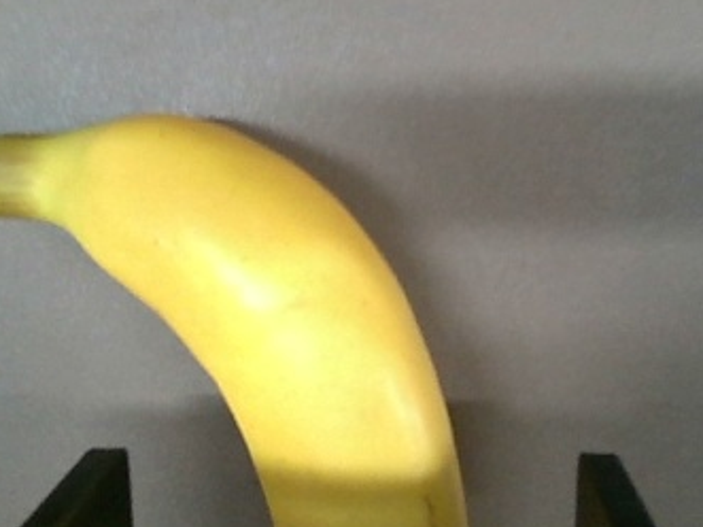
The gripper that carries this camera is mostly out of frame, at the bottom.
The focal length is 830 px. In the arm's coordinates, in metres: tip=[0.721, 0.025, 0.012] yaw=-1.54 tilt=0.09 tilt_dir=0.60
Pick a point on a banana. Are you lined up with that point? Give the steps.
Banana: pixel (215, 230)
Going straight down, the gripper lands at: (352, 503)
Offset right in the picture ≈ -0.021 m
Offset up in the picture ≈ 0.056 m
Picture right, in the arm's axes = (cos(yaw), sin(yaw)) = (cos(-1.54), sin(-1.54)) = (0.031, -1.000)
Picture up, in the arm's axes = (-sin(yaw), cos(yaw)) = (1.000, 0.031)
Move = offset right * picture right + offset up * picture up = -0.021 * (0.031, -1.000) + 0.056 * (1.000, 0.031) = (0.055, 0.023) m
Goal = tip + move = (0.721, 0.025) + (0.055, 0.023) = (0.776, 0.048) m
Distance to move = sqrt(0.055^2 + 0.023^2) = 0.060 m
Lined up (within 0.02 m)? 0.060 >= 0.02, so no
